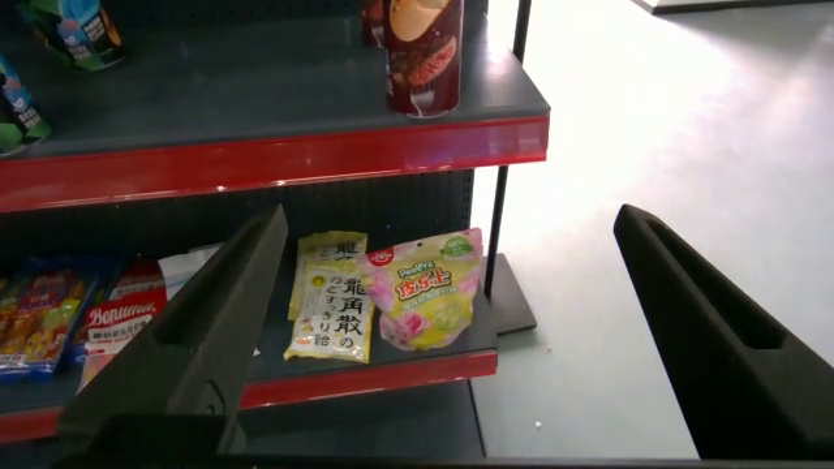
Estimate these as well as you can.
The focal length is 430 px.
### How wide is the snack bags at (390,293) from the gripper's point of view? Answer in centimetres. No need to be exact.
Approx. 15 centimetres.

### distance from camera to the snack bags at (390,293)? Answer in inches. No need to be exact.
Approx. 24 inches.

